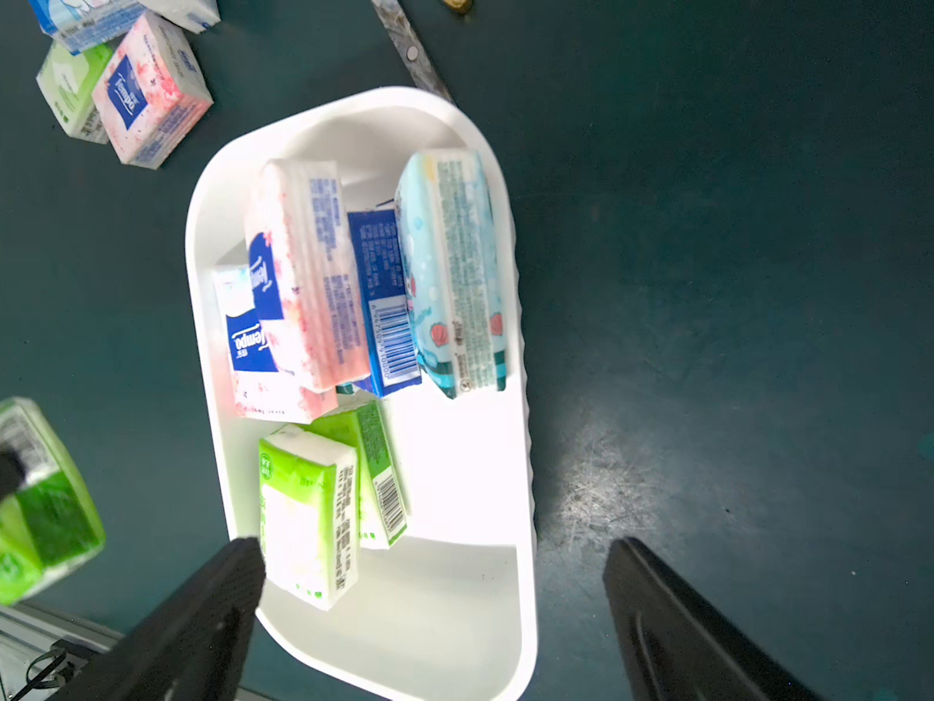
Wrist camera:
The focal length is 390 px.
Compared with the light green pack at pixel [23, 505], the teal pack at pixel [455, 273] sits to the right in the photo.
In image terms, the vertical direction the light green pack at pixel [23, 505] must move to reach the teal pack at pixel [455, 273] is up.
